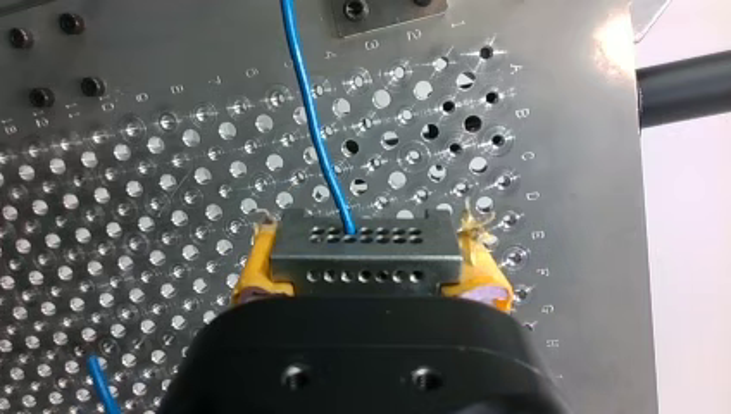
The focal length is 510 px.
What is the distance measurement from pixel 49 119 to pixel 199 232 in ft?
0.32

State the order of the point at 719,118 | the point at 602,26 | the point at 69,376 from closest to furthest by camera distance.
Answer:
the point at 602,26 → the point at 719,118 → the point at 69,376

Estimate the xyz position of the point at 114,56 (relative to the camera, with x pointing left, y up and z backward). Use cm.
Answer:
(12.5, 7.9, -26.0)

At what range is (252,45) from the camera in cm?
24.9

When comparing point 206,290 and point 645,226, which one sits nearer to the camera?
point 645,226

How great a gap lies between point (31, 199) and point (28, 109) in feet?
0.17

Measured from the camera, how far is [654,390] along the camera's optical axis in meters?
0.27

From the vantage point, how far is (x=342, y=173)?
0.857ft

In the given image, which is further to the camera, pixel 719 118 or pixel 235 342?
pixel 719 118

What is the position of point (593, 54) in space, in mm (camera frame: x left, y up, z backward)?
(-102, 70, -229)

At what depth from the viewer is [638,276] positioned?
0.26 metres

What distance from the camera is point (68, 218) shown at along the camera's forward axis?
0.954 feet

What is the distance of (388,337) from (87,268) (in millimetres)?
273

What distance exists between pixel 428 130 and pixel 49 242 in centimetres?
22.5

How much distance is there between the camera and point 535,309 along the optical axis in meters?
0.27

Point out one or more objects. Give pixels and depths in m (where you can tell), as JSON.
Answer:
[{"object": "blue cable", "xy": [314, 130]}, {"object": "grey connector", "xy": [362, 254], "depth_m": 0.114}]

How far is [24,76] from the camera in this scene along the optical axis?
0.884 ft

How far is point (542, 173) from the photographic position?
0.25 metres
